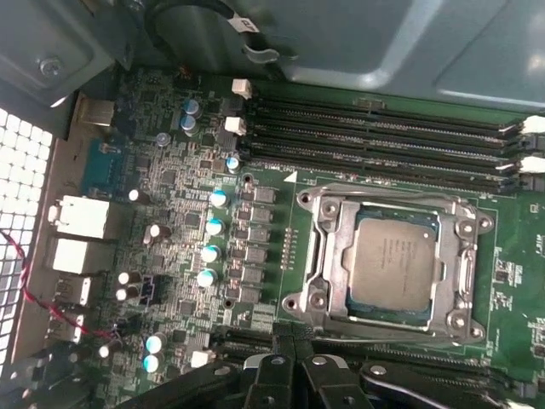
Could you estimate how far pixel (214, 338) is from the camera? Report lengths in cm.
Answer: 16.3 cm
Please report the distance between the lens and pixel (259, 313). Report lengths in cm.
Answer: 17.6 cm
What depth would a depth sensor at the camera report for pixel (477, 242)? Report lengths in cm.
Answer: 17.7 cm
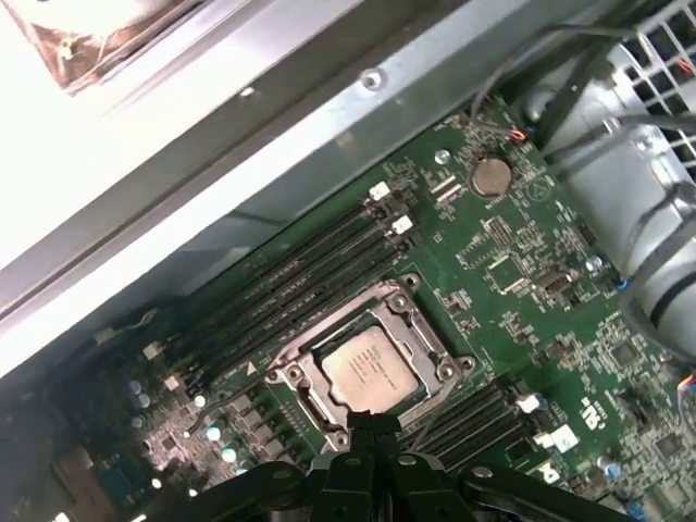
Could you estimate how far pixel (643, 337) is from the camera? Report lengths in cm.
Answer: 23.8 cm
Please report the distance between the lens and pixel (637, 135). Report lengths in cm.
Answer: 24.3 cm
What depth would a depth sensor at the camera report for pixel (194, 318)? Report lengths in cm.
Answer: 24.7 cm
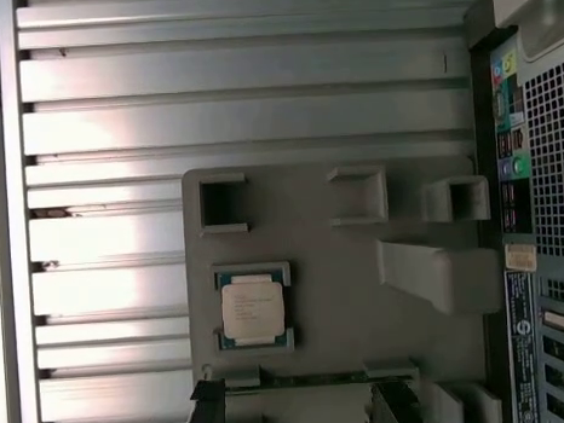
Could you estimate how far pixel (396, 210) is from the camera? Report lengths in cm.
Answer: 35.5 cm
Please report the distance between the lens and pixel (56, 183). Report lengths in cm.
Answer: 35.3 cm
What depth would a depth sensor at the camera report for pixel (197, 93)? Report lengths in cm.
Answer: 35.8 cm
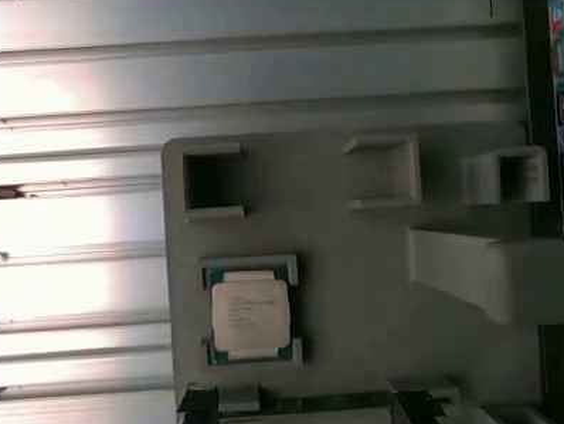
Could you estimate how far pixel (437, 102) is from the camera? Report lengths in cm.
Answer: 33.8 cm
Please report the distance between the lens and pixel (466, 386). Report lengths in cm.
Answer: 33.5 cm
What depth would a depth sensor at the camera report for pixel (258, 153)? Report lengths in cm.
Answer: 32.8 cm
